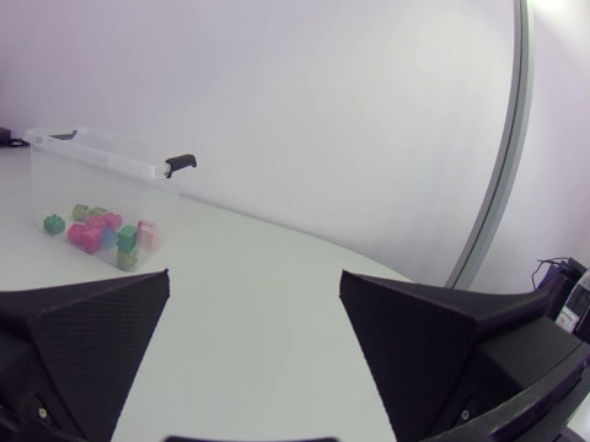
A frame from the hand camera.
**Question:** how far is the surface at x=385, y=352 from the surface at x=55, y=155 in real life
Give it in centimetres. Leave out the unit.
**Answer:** 45.8

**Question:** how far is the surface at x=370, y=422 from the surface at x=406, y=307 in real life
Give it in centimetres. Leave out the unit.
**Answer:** 29.8

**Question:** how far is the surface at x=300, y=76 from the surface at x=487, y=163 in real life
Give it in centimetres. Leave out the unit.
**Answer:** 69.3

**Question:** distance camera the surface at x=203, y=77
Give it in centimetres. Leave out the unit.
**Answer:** 69.1

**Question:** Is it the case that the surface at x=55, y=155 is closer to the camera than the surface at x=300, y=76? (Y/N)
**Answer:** Y

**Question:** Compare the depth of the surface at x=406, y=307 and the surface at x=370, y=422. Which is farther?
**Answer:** surface at x=370, y=422

